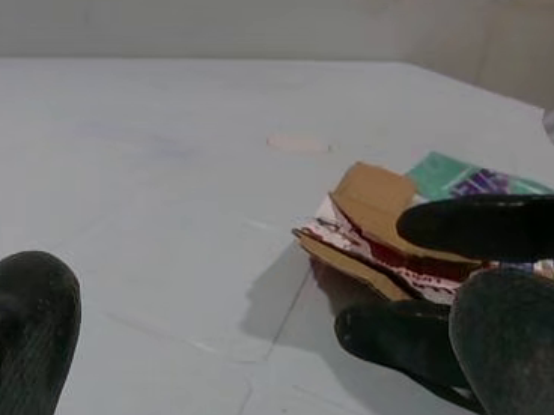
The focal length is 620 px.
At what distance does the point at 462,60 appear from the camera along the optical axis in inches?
39.64

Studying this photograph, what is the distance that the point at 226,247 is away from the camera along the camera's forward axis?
0.317 metres

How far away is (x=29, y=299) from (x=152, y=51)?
2.705 ft

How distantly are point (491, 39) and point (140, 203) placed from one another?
822mm

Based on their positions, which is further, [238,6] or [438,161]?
[238,6]

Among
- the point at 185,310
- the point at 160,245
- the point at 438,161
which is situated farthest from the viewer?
the point at 438,161

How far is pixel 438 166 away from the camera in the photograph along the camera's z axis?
16.38 inches

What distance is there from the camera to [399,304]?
229 millimetres

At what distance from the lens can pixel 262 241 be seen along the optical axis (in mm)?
330

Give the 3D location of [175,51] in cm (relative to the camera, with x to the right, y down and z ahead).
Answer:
(-14.4, -21.8, 86.3)

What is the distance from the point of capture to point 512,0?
100.1 centimetres

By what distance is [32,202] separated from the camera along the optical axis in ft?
1.122

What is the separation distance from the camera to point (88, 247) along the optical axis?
29.9 cm

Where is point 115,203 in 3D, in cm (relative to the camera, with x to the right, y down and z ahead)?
(-9.5, -0.2, 35.3)

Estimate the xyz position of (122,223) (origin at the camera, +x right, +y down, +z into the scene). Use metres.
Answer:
(-0.085, 0.009, 0.330)

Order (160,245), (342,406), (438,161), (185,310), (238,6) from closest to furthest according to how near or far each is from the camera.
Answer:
(342,406) → (185,310) → (160,245) → (438,161) → (238,6)

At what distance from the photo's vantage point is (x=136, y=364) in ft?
0.724

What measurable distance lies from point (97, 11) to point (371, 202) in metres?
0.649

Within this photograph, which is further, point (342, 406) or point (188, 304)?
point (188, 304)

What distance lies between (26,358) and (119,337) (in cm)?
16.8

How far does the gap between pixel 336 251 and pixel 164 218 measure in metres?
0.117

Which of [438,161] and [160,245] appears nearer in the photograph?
[160,245]

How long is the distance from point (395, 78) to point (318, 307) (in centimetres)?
62.0
